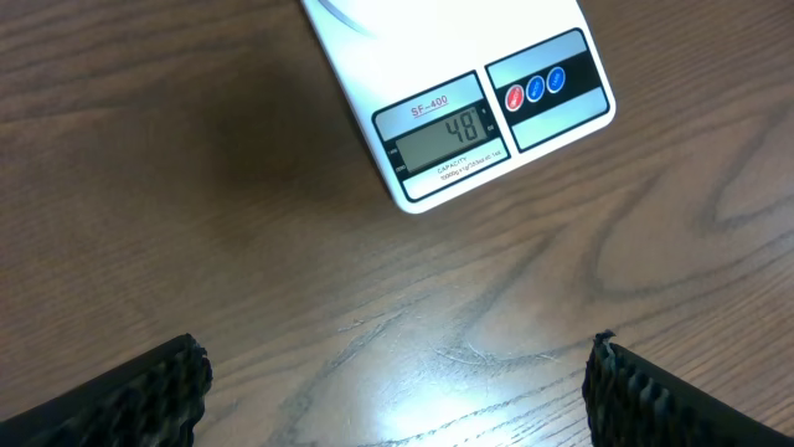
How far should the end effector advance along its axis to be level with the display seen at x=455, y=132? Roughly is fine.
160 millimeters

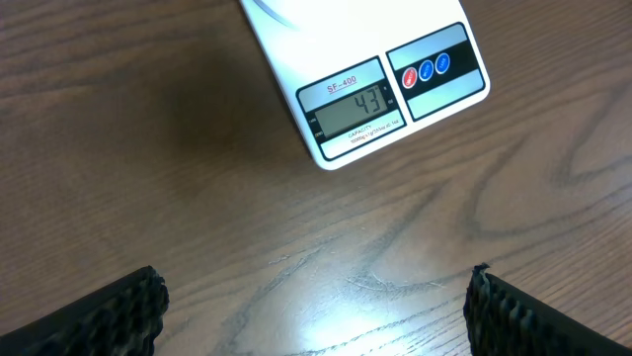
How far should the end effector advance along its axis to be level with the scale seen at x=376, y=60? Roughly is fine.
176 millimeters

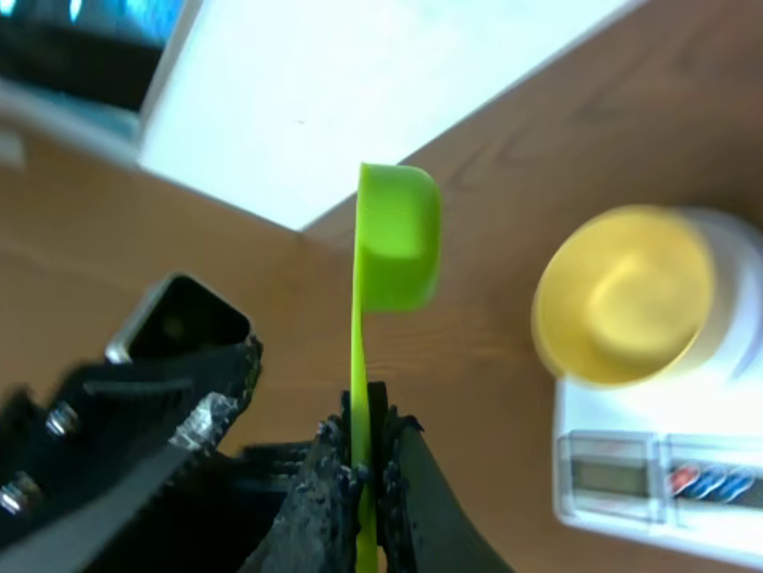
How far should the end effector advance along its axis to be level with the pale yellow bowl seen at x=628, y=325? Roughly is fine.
244 millimeters

